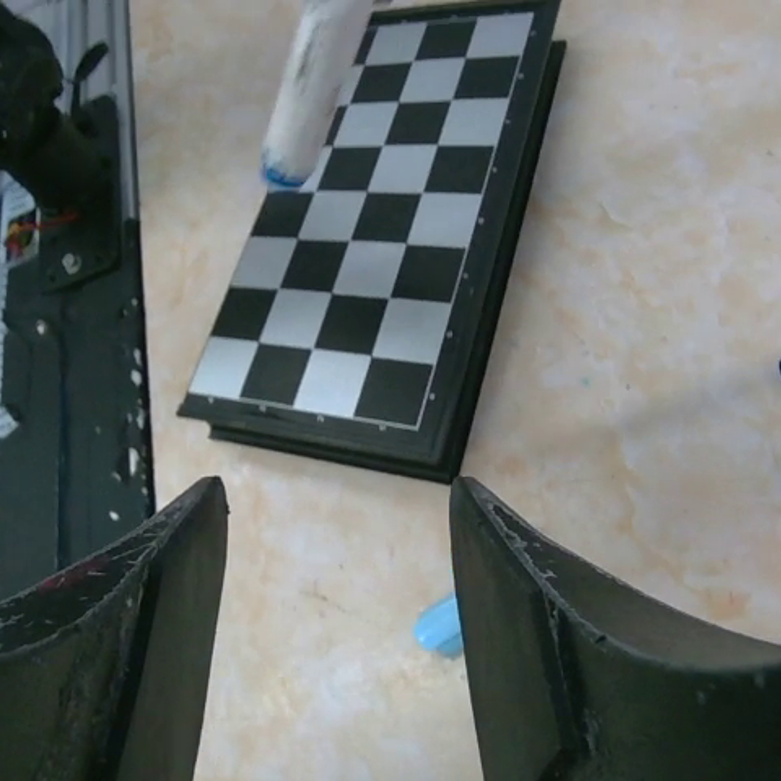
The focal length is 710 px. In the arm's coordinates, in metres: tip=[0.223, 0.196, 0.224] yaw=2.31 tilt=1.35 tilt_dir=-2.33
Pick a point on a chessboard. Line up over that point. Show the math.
Chessboard: at (340, 366)
Going straight down, the gripper lands at: (486, 634)
Offset right in the image: about -0.062 m
Offset up in the image: about 0.135 m
Image right, in the arm's axes = (cos(yaw), sin(yaw)) = (cos(2.31), sin(2.31)) = (-0.674, 0.739)
Image up, in the arm's axes = (-sin(yaw), cos(yaw)) = (-0.739, -0.674)
Move = offset right * image right + offset up * image up = -0.062 * (-0.674, 0.739) + 0.135 * (-0.739, -0.674) = (-0.058, -0.137) m
Goal = tip + move = (0.223, 0.196) + (-0.058, -0.137) = (0.165, 0.059) m
Length of the move = sqrt((-0.058)^2 + (-0.137)^2) = 0.149 m
Lined up before the move (within 0.02 m)? 0.149 >= 0.02, so no
